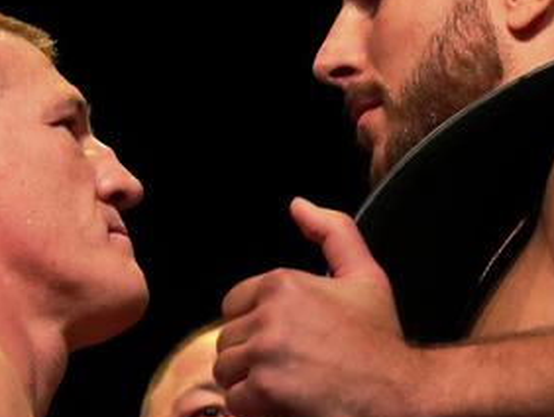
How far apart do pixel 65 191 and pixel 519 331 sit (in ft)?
1.72

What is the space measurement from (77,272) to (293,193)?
248cm

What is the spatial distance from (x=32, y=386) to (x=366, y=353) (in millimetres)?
555

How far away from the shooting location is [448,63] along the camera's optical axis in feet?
5.62

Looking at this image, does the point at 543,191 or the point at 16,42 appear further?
the point at 16,42

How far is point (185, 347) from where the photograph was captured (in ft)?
9.88

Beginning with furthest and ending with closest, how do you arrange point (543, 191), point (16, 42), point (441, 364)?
point (16, 42) > point (543, 191) > point (441, 364)

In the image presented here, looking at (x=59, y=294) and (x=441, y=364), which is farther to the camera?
(x=59, y=294)

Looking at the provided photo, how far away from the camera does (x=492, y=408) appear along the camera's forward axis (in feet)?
3.89

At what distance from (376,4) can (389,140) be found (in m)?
0.15

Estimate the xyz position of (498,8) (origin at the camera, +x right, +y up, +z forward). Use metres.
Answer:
(0.20, 0.18, 1.73)

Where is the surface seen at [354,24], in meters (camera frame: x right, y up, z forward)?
(0.07, 0.17, 1.81)

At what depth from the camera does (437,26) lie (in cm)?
173

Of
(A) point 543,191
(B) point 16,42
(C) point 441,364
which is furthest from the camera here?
(B) point 16,42

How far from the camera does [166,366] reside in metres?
3.01

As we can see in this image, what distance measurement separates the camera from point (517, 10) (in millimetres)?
1719

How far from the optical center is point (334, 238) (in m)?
1.35

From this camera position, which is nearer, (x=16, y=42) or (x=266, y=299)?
(x=266, y=299)

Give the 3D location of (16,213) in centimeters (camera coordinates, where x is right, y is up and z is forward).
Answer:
(-23, 0, 168)

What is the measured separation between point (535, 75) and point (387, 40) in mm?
344

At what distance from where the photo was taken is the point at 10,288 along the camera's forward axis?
167 centimetres

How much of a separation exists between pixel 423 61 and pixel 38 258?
38 cm

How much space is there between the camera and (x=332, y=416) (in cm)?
120
